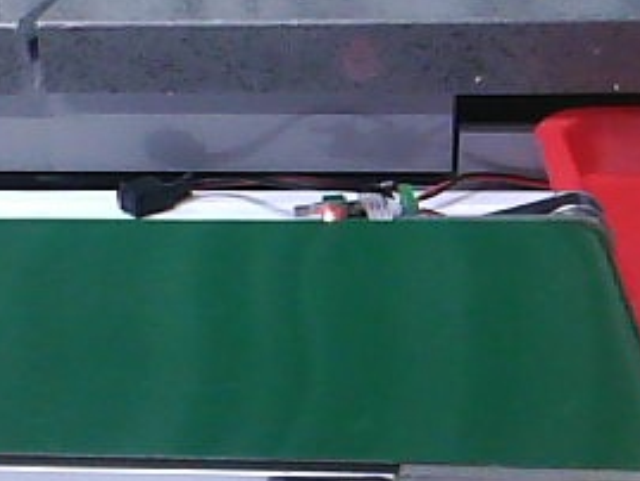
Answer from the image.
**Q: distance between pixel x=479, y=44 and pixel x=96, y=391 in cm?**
I'd say 32.4 centimeters.

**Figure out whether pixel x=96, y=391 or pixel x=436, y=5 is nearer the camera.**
It's pixel x=96, y=391.

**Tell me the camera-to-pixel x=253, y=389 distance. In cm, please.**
Looks like 34.0 centimeters.

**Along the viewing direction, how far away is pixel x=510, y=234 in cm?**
The depth is 42.6 centimeters.

